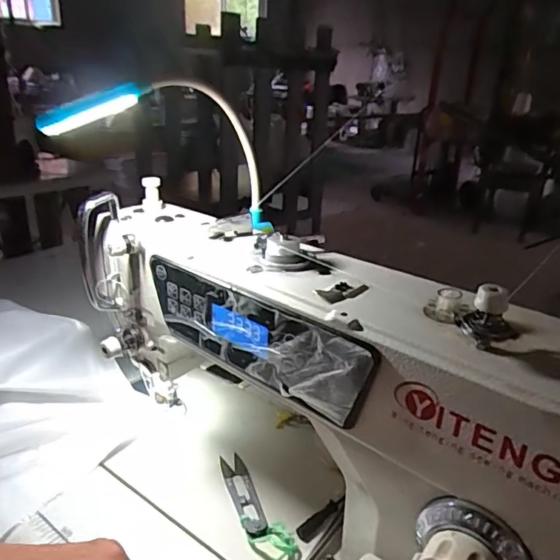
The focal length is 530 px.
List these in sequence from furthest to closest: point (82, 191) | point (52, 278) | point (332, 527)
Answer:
point (82, 191)
point (52, 278)
point (332, 527)

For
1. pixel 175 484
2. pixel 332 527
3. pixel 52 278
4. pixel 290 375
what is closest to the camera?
pixel 290 375

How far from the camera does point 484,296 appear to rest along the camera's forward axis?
273mm

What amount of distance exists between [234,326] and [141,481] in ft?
0.688

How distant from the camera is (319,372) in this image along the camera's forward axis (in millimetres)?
333

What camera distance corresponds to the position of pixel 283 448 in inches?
21.16

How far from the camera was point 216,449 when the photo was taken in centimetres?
53.2

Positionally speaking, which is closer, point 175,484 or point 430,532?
point 430,532

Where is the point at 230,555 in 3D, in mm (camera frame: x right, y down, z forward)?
(-39, 214, 414)

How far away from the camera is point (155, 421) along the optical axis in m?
0.570

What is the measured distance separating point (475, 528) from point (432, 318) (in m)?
0.115

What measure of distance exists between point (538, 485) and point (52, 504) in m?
0.396

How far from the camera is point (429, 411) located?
0.963 ft

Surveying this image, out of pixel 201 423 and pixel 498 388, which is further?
pixel 201 423

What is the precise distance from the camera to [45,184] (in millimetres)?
1916

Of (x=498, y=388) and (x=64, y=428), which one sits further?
(x=64, y=428)

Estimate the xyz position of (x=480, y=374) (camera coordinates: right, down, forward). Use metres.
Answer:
(0.102, 0.048, 0.273)

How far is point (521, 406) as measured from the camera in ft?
0.847

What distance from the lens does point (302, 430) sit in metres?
0.561

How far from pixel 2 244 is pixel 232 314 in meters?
2.095

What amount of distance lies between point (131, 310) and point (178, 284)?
0.095m

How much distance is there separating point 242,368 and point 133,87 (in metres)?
0.215

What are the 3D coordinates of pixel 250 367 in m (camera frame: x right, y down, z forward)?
(-0.021, 0.062, 0.381)
